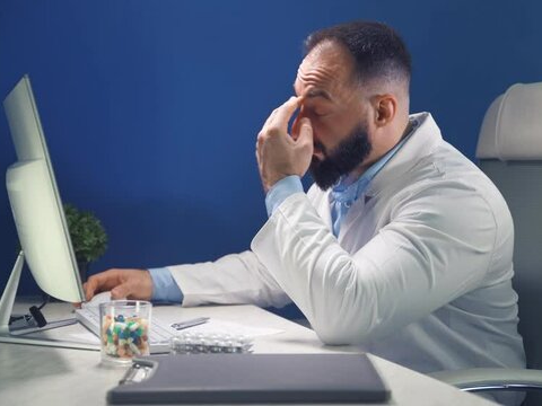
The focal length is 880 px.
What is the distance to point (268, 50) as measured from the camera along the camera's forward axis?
2.40 m

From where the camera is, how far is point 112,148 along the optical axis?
2.30m

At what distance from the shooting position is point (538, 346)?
1753 millimetres

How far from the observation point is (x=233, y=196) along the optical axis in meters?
2.40

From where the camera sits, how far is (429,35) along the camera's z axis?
2522 mm

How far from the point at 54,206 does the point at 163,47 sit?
3.59 ft

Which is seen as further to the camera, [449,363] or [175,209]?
[175,209]

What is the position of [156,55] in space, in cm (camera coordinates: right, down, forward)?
(-30, -38, 232)

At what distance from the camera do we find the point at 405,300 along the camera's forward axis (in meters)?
1.54

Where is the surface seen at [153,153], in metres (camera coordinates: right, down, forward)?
(-0.31, -0.13, 2.33)

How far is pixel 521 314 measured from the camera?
1.81 m

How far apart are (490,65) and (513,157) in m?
0.70

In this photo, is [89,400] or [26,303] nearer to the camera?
[89,400]

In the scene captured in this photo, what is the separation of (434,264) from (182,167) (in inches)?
37.8

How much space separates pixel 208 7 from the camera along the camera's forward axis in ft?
7.70

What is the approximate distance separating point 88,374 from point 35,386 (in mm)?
84

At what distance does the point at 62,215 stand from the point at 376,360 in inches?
20.0

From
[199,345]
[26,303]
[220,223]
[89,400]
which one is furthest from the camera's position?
[220,223]

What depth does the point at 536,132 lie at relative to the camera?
1.86 m

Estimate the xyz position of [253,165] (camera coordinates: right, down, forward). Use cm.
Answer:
(-5, -10, 241)

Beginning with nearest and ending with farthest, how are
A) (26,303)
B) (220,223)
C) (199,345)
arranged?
1. (199,345)
2. (26,303)
3. (220,223)

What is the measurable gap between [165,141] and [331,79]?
65 cm
